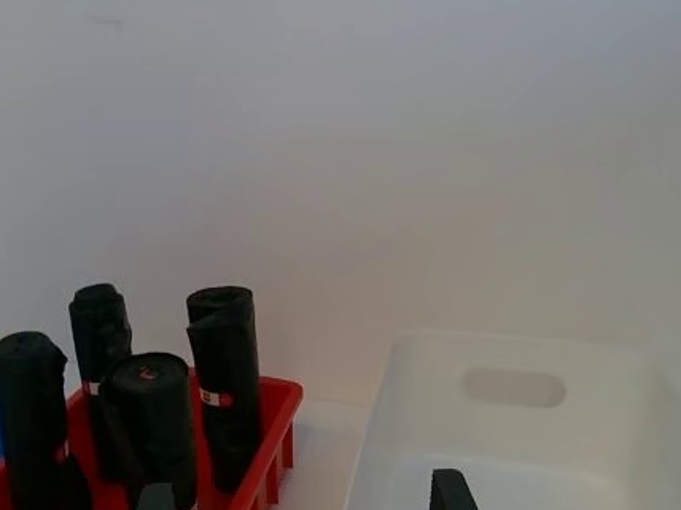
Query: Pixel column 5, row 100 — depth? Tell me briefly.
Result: Somewhere near 23.2 inches.
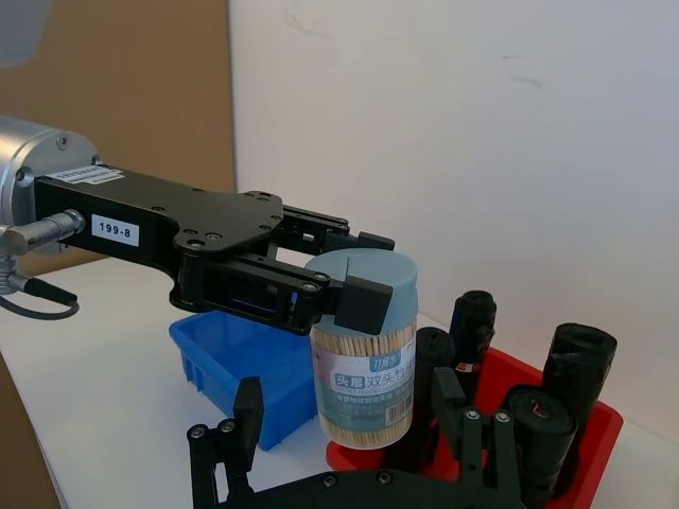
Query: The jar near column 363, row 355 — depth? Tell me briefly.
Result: Somewhere near 6.6 inches.
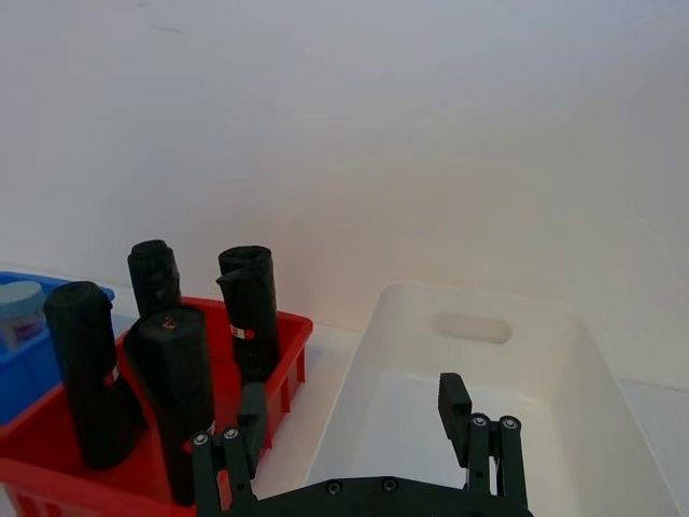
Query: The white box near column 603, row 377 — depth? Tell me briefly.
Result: Somewhere near 13.1 inches.
